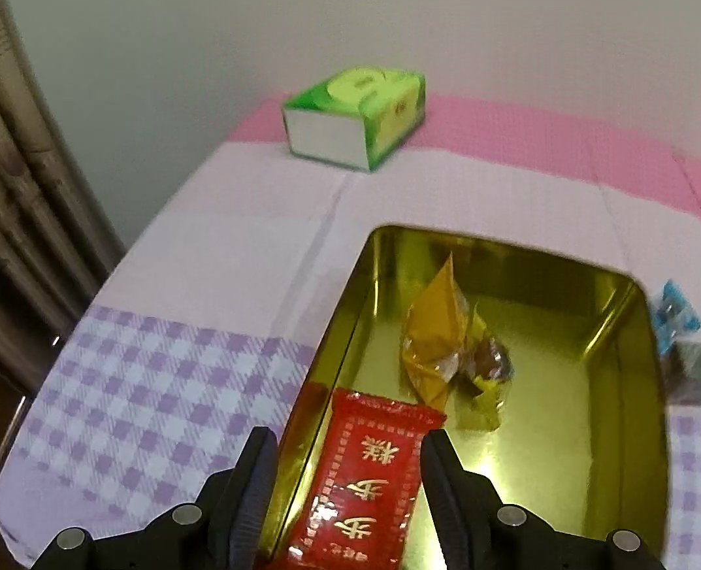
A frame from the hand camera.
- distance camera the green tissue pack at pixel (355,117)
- Approximately 13.1 inches
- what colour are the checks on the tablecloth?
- the checks are purple and white.
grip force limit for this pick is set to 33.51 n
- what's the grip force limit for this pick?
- 33.51 n
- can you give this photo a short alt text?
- a gripper reaches over a shiny tray holding a few wrapped packets on a table with a patterned cloth.
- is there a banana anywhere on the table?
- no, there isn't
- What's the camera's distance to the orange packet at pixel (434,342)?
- Approximately 8.0 inches
